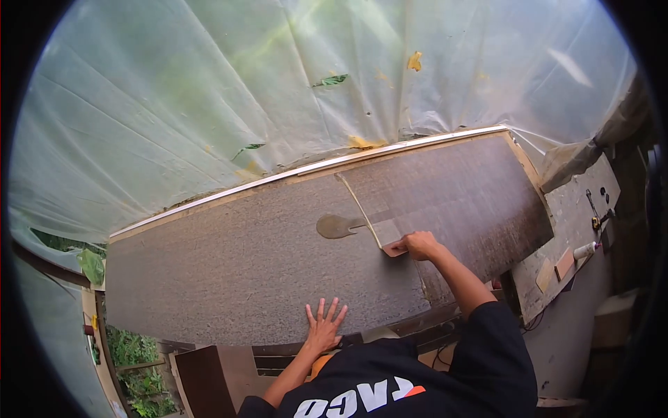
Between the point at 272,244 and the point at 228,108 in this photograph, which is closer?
the point at 228,108

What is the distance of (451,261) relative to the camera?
16.37 inches

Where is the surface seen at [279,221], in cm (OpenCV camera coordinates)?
(-19.8, 7.3, 71.8)

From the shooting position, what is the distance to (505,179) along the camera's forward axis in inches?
26.43

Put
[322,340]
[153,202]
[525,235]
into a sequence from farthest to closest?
[153,202], [525,235], [322,340]

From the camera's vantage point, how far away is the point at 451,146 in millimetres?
766

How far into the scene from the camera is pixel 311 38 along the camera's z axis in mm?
322

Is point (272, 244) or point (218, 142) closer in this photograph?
point (218, 142)

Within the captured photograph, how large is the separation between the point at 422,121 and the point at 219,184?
83.8 cm

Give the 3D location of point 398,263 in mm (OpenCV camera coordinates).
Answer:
(188, 194, 615)

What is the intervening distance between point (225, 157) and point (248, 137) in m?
0.12

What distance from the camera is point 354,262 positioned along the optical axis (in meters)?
0.63

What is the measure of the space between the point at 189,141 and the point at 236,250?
40.6cm

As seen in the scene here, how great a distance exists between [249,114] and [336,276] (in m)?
0.52

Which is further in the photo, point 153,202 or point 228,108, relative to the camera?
point 153,202

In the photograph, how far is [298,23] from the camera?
0.921 ft

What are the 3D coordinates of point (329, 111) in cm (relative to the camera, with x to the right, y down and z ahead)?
(-1.8, -24.6, 56.2)

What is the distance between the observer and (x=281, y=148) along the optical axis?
0.68m

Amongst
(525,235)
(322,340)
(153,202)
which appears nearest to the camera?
(322,340)

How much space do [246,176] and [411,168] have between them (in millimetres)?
622

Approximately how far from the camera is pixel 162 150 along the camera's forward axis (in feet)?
1.52

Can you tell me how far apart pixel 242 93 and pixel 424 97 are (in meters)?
0.55

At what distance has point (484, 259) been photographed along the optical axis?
0.57 metres
